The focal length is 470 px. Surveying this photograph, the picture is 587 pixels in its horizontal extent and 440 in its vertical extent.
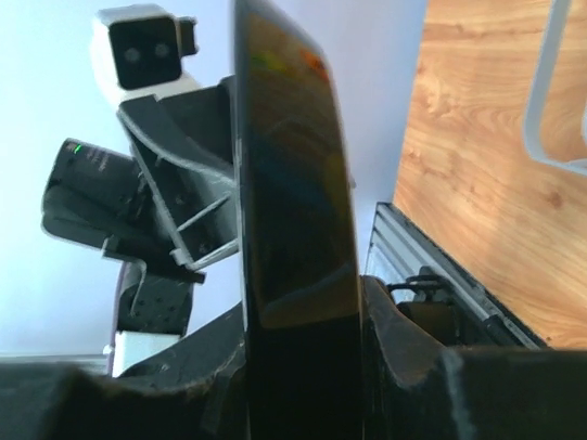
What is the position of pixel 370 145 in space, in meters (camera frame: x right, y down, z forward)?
(0.124, -0.118, 0.733)

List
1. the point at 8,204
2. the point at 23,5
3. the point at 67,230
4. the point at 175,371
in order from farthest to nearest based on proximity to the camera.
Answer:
the point at 8,204 → the point at 23,5 → the point at 67,230 → the point at 175,371

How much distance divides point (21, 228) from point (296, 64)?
2.385ft

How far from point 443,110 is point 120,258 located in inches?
16.43

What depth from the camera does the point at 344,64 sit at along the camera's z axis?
2.235 feet

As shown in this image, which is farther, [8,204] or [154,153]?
[8,204]

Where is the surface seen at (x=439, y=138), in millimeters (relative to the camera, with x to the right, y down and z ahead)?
(188, -105, 579)

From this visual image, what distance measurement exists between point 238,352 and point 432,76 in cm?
59.8

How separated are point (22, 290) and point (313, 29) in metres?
0.593

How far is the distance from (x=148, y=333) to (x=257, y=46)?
1.123 feet

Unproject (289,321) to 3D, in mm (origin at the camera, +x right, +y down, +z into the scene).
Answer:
(-1, 19, 90)

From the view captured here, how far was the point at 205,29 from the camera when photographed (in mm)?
646

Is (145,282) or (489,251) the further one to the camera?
(489,251)

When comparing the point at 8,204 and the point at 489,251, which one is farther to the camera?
the point at 8,204

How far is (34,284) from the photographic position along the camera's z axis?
29.78 inches

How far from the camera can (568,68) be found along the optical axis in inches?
14.15

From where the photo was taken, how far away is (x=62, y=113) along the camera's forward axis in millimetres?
664

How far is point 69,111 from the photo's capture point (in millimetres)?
664

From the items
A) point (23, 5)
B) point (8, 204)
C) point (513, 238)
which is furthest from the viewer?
point (8, 204)

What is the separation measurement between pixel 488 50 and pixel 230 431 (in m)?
0.506

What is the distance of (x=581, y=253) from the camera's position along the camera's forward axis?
338 millimetres

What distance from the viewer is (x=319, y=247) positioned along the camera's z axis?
9.6cm

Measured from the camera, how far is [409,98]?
711mm
